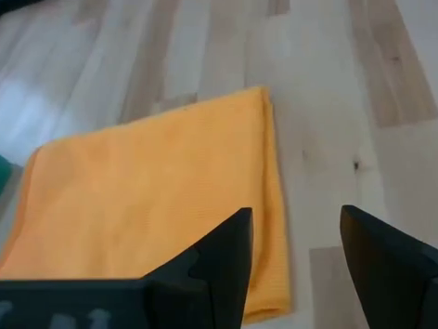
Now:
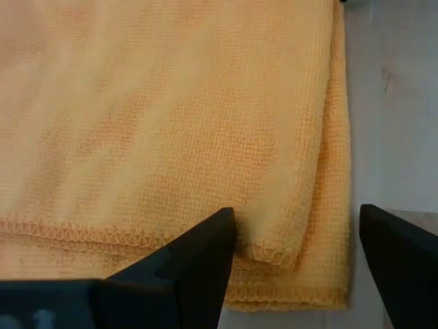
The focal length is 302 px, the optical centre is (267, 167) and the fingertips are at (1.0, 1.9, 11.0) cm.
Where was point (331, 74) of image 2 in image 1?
[265, 155]
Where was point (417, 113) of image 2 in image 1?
[325, 179]
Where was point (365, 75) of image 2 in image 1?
[290, 160]
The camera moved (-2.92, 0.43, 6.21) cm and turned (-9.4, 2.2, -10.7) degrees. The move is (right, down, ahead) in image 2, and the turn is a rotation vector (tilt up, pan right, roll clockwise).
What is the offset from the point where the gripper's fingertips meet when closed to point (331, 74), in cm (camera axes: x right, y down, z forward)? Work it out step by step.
In image 1: (265, 155)
Lens distortion: small
With the camera's turn undone = (265, 155) rotated by (9.4, -2.2, 10.7) degrees = (260, 104)
Parallax in x = 260 - 331 = -71 px
Pixels from centre = 260 - 267 = -7 px
Depth = (focal length · move right - pixels from centre · move ahead) / parallax = (302 · (-2.92) - (-7) · 6.21) / (-71) = (-881.84 - (-43.47)) / (-71) = -838.37 / (-71) = 11.8 cm
Right of the camera = (x - centre x) · depth / focal length = (331 - 267) · 11.8 / 302 = 2.5 cm
Down from the camera = (y - centre y) · depth / focal length = (74 - 167) · 11.8 / 302 = -3.6 cm
From the fingertips = (right, down, depth) - fingertips = (2.5, -3.6, 11.8) - (1.0, 1.9, 11.0) = (1.5, -5.5, 0.8) cm
Between the fingers? no
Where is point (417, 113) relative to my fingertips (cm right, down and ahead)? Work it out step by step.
In image 1: (325, 179)
Lens distortion: small
With the camera's turn undone = (325, 179) rotated by (9.4, -2.2, 10.7) degrees = (315, 139)
Parallax in x = 315 - 417 = -102 px
Pixels from centre = 315 - 267 = 48 px
Depth = (focal length · move right - pixels from centre · move ahead) / parallax = (302 · (-2.92) - 48 · 6.21) / (-102) = (-881.84 - 298.08) / (-102) = -1179.92 / (-102) = 11.6 cm
Right of the camera = (x - centre x) · depth / focal length = (417 - 267) · 11.6 / 302 = 5.8 cm
Down from the camera = (y - centre y) · depth / focal length = (113 - 167) · 11.6 / 302 = -2.1 cm
From the fingertips = (right, down, depth) - fingertips = (5.8, -2.1, 11.6) - (1.0, 1.9, 11.0) = (4.8, -4.0, 0.6) cm
Between the fingers? no
